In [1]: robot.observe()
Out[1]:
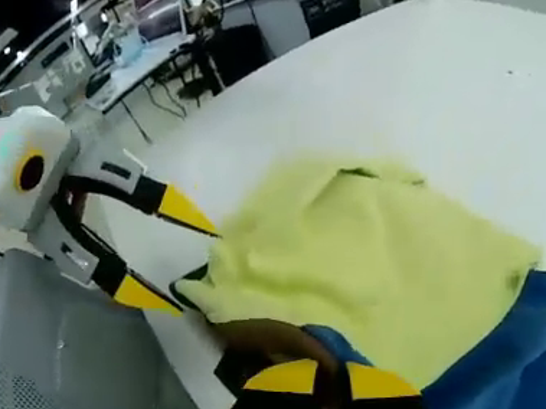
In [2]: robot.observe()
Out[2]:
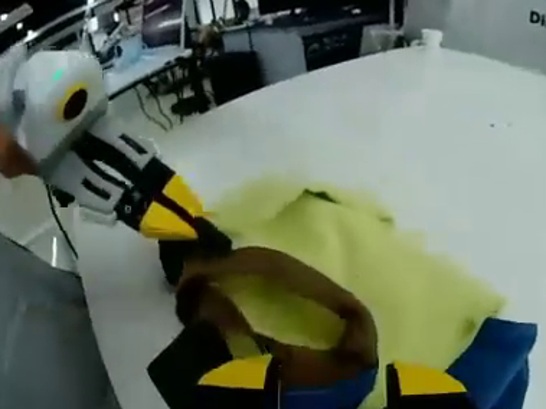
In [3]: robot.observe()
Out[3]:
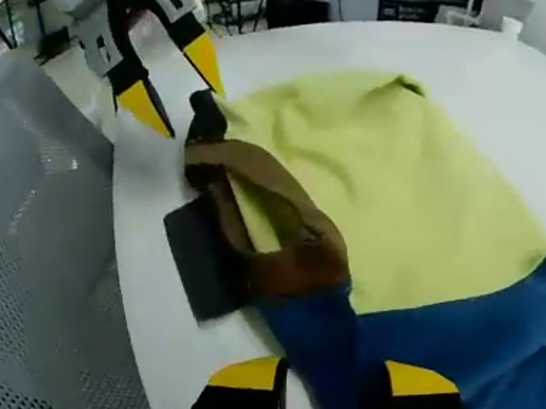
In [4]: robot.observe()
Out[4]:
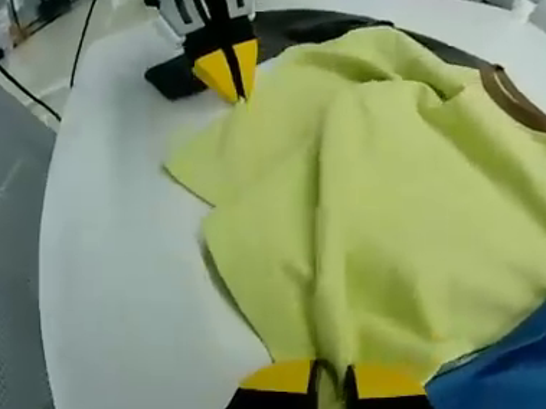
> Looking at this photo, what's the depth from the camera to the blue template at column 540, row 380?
That's 0.08 m.
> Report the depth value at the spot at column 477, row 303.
0.12 m from the camera.
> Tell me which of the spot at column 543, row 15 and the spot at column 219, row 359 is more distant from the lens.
The spot at column 543, row 15, I'd say.
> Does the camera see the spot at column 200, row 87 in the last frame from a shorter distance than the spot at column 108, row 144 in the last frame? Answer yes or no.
No
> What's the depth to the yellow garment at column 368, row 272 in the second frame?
It's roughly 0.21 m from the lens.
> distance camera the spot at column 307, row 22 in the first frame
About 1.89 m from the camera.
